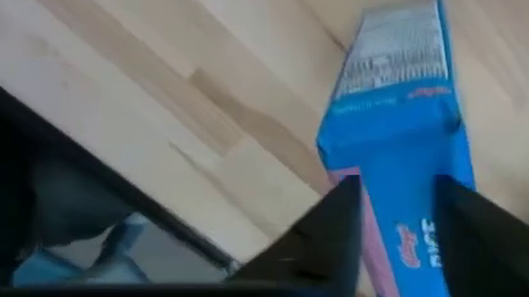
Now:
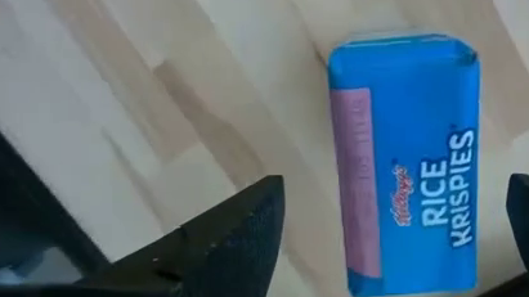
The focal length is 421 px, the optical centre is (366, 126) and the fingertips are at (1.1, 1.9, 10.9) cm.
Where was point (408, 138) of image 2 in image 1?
[405, 202]
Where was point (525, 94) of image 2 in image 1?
out of view
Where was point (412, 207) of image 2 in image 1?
[419, 254]
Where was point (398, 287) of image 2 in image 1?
out of view
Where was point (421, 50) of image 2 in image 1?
[406, 111]
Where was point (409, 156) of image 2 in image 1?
[409, 216]
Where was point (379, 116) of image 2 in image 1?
[373, 190]
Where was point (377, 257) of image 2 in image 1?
[395, 290]
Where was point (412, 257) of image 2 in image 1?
[428, 288]
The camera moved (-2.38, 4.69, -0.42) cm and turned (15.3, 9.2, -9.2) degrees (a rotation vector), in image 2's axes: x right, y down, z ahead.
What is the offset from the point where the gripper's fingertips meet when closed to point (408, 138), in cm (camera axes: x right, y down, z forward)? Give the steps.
Same point in image 1: (405, 202)
Lens distortion: small
With the camera's turn undone = (405, 202) rotated by (-15.3, -9.2, 9.2) degrees = (314, 327)
Parallax in y = 327 - 138 = 189 px
Pixels from centre = 327 - 126 = 201 px
Depth = (focal length * move down - pixels from centre * move ahead) / parallax = (421 * 4.69 - 201 * (-0.42)) / 189 = (1974.49 - (-84.42)) / 189 = 2058.91 / 189 = 10.9 cm
Right of the camera = (x - centre x) * depth / focal length = (408 - 366) * 10.9 / 421 = 1.1 cm
Down from the camera = (y - centre y) * depth / focal length = (138 - 126) * 10.9 / 421 = 0.3 cm
From the fingertips = (right, down, depth) - fingertips = (1.1, 0.3, 10.9) - (1.1, 1.9, 10.9) = (0.0, -1.6, 0.0) cm
Between the fingers? maybe
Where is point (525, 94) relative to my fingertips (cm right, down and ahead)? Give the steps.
Same point in image 1: out of view, so can't triangulate
Depth by eye: about 22.9 cm
Right of the camera = (x - centre x) * depth / focal length = (525 - 366) * 22.9 / 421 = 8.6 cm
Down from the camera = (y - centre y) * depth / focal length = (94 - 126) * 22.9 / 421 = -1.7 cm
From the fingertips = (right, down, depth) - fingertips = (8.6, -1.7, 22.9) - (1.1, 1.9, 10.9) = (7.5, -3.6, 12.0) cm
Between the fingers? no
